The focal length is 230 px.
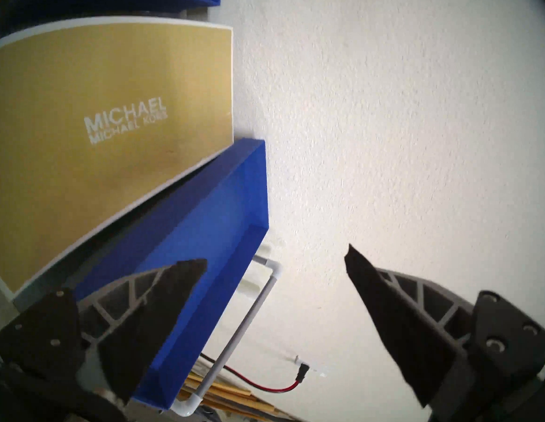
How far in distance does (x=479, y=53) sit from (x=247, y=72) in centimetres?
28.6

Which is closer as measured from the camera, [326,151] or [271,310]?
[326,151]

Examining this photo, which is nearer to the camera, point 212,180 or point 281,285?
point 212,180

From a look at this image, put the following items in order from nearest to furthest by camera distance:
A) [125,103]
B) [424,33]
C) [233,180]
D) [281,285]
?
[125,103]
[424,33]
[233,180]
[281,285]

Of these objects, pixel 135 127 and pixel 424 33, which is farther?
pixel 424 33

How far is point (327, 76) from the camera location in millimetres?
265

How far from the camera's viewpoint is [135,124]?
16.8 centimetres

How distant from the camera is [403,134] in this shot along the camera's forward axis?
26.1 centimetres

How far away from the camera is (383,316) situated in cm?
8.0

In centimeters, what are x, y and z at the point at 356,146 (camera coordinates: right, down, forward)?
(11.2, -8.7, 29.5)

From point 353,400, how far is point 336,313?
51.8 cm

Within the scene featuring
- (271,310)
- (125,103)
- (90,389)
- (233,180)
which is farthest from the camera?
(271,310)

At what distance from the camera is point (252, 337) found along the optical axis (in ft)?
2.464

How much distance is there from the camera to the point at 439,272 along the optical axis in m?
0.332

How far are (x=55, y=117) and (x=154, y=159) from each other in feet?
0.298

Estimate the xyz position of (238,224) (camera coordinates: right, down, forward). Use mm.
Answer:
(-55, 22, 365)

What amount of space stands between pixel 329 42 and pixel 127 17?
217mm

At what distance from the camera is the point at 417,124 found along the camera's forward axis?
0.249m

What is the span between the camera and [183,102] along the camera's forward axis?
207 mm

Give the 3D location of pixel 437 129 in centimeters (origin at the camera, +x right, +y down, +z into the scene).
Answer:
(19.5, -9.5, 24.1)

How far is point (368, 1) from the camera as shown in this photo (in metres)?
0.202

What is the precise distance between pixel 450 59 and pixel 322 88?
0.151 meters

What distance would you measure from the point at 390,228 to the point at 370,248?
51 mm
